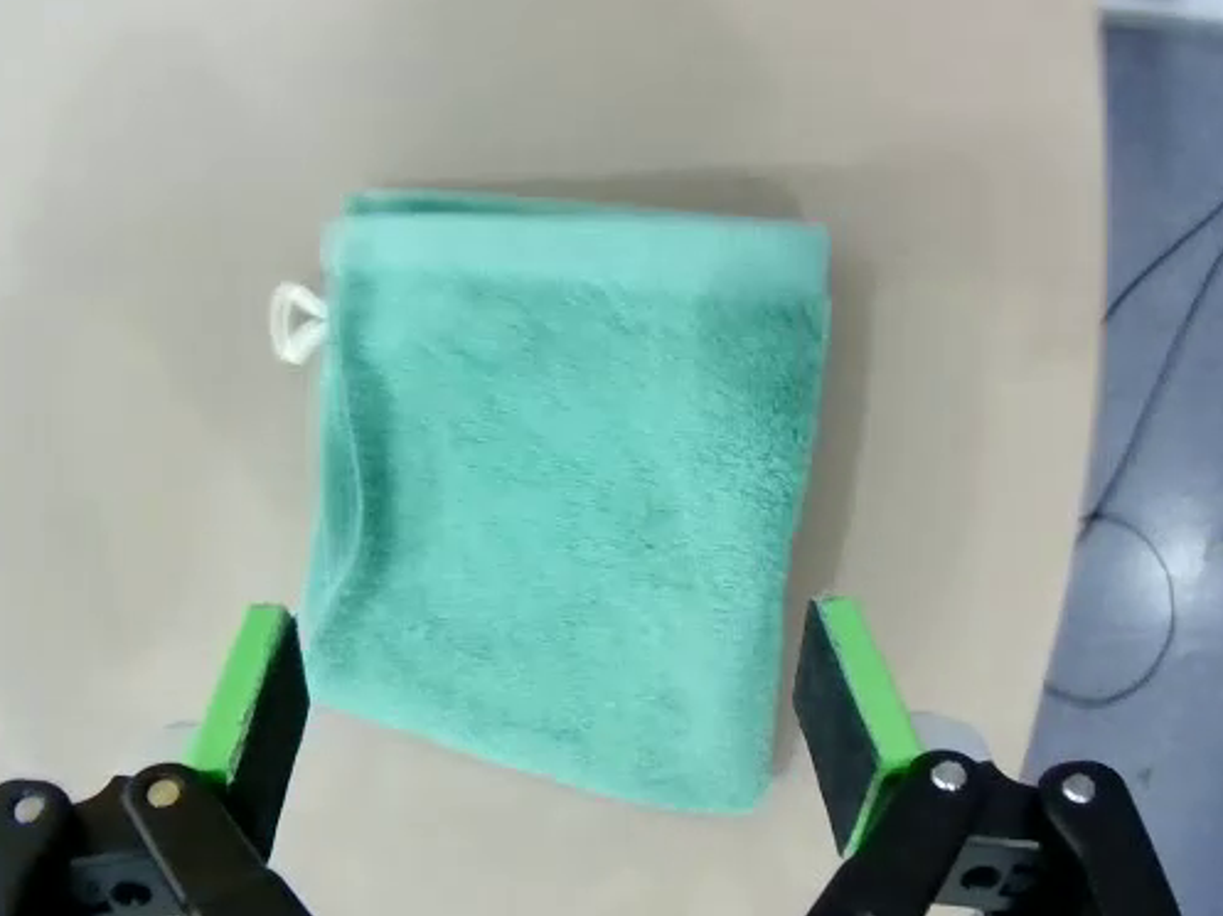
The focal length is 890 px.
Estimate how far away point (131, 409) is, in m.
0.400
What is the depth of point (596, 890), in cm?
31.1
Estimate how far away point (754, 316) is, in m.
0.233
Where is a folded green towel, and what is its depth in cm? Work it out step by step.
Position in the image: (581, 486)
Endpoints: (536, 773), (584, 206)
Size in the image = √((584 - 536)² + (773 - 206)²) = 569 px
Actual size ≈ 18.4 cm
Distance from the camera = focal length · actual size / size in the image = 890 · 18.4 / 569 = 28.8 cm
